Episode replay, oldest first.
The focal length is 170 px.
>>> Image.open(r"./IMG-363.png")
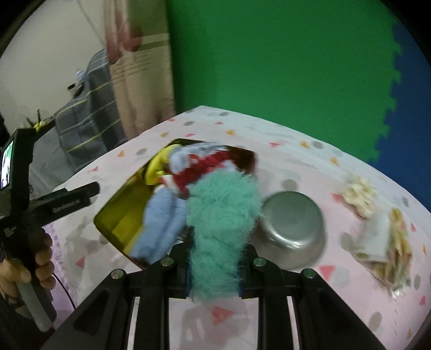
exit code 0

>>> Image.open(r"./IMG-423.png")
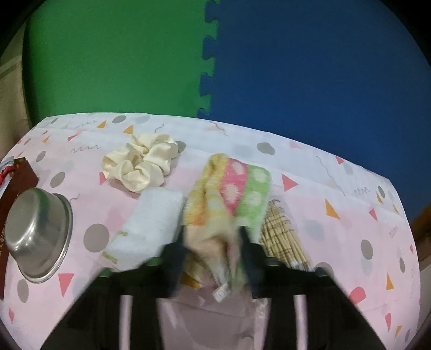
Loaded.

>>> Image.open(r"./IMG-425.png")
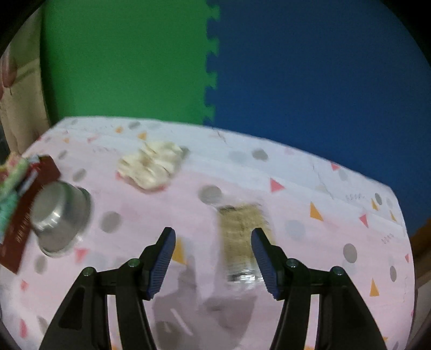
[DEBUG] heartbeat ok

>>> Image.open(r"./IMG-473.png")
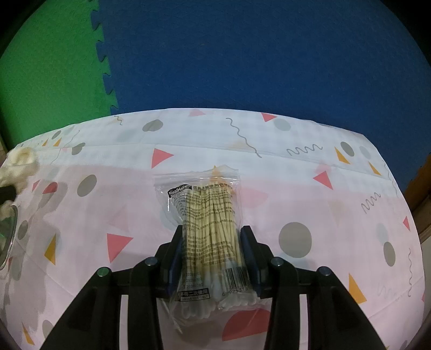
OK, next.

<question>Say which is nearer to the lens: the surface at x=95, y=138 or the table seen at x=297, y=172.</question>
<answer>the table seen at x=297, y=172</answer>
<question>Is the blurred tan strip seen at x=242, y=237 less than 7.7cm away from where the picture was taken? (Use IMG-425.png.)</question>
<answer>no</answer>
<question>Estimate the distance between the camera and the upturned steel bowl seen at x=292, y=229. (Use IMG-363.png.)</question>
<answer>approximately 17.1cm</answer>
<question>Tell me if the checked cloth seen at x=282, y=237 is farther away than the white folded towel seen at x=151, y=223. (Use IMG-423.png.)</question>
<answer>yes</answer>
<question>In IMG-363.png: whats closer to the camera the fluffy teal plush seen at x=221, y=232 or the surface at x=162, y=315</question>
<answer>the surface at x=162, y=315</answer>
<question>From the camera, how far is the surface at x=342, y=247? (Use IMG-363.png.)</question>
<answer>approximately 17.4cm</answer>
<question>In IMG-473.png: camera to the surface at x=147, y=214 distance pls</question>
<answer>approximately 13.3cm</answer>
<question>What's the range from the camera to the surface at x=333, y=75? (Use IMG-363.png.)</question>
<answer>approximately 24.1cm</answer>
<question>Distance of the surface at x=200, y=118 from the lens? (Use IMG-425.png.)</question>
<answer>approximately 34.4cm</answer>
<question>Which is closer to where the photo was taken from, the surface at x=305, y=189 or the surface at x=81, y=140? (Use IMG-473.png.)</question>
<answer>the surface at x=305, y=189</answer>
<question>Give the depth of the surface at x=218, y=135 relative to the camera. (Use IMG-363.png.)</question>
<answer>approximately 41.4cm</answer>
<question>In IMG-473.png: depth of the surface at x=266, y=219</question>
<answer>approximately 13.0cm</answer>
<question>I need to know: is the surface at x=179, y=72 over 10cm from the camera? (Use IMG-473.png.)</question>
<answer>yes</answer>
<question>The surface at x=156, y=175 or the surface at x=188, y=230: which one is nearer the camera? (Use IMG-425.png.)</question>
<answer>the surface at x=188, y=230</answer>
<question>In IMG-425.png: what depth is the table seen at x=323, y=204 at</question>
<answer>approximately 21.5cm</answer>
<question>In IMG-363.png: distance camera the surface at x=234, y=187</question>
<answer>approximately 11.8cm</answer>
